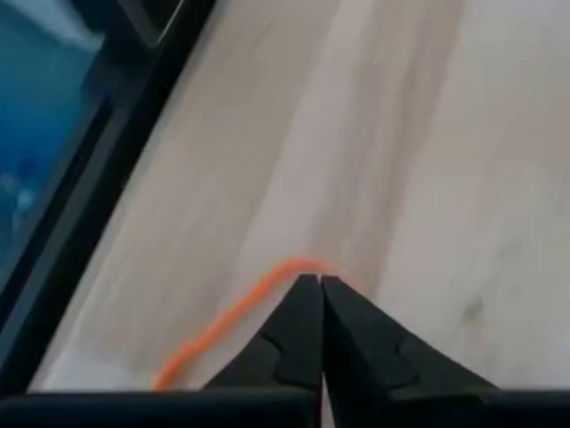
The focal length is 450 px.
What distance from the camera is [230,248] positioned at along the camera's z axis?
151 millimetres

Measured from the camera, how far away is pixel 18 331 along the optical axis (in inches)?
5.64

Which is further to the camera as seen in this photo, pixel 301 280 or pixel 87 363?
pixel 87 363

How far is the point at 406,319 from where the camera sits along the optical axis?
140 millimetres

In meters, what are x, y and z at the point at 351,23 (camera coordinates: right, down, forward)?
(0.026, -0.073, 0.175)

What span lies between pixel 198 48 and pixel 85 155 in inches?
2.35

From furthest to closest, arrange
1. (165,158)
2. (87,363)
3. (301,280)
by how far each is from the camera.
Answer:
(165,158) > (87,363) > (301,280)

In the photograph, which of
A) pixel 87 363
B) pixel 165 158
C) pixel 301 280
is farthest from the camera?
pixel 165 158

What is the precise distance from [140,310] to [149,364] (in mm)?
18

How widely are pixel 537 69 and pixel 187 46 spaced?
13.1 cm

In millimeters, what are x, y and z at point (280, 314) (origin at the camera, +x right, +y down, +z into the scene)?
(-1, 18, 82)

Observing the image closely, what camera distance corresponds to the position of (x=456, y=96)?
6.37 inches

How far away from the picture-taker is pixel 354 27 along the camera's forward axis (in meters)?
0.174

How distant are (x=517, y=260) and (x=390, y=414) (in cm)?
10.4

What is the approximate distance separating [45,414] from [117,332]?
0.119m

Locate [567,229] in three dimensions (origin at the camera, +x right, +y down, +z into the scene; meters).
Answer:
(0.090, 0.005, 0.145)

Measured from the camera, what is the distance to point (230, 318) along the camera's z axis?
0.144 m

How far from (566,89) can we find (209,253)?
13.7 cm

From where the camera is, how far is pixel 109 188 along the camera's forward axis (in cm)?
16.2

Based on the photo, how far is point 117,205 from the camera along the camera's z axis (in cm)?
16.0

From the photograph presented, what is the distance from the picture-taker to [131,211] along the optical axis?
0.518ft

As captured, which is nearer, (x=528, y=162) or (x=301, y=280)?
(x=301, y=280)
